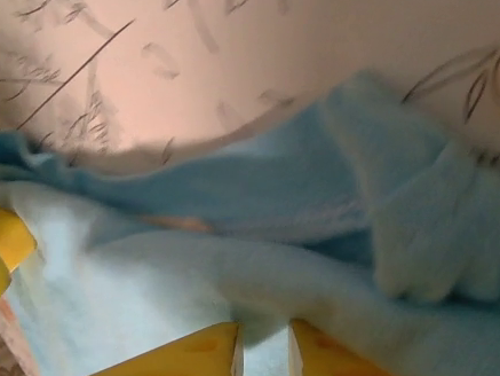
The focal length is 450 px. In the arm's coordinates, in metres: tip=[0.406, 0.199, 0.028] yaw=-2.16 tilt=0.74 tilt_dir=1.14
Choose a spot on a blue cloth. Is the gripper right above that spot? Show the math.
Blue cloth: pixel (360, 227)
Spot straight below the gripper: (276, 331)
Offset right in the image ≈ 0.012 m
Offset up in the image ≈ 0.029 m
Image right, in the arm's axes = (cos(yaw), sin(yaw)) = (cos(-2.16), sin(-2.16)) = (-0.556, -0.831)
Image up, in the arm's axes = (-sin(yaw), cos(yaw)) = (0.831, -0.556)
Move = offset right * image right + offset up * image up = 0.012 * (-0.556, -0.831) + 0.029 * (0.831, -0.556) = (0.017, -0.026) m
Goal = tip + move = (0.406, 0.199) + (0.017, -0.026) = (0.423, 0.173) m
Distance to move = sqrt(0.017^2 + (-0.026)^2) = 0.031 m
Lined up (within 0.02 m)? 0.031 >= 0.02, so no
